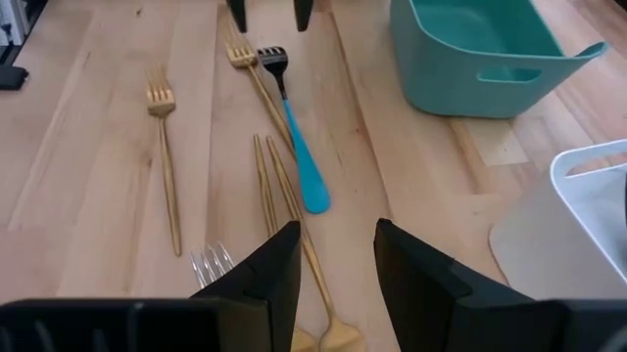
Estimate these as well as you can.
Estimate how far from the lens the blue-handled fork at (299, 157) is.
About 10.2 in from the camera.
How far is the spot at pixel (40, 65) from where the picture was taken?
Approximately 12.2 in.
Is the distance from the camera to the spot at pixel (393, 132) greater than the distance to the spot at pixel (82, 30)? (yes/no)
no
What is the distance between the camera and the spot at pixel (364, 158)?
It's 10.5 in away.
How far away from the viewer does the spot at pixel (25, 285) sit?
About 8.0 in from the camera.
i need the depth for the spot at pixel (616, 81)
It's about 13.2 in away.
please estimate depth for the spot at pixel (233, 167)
About 10.1 in from the camera.
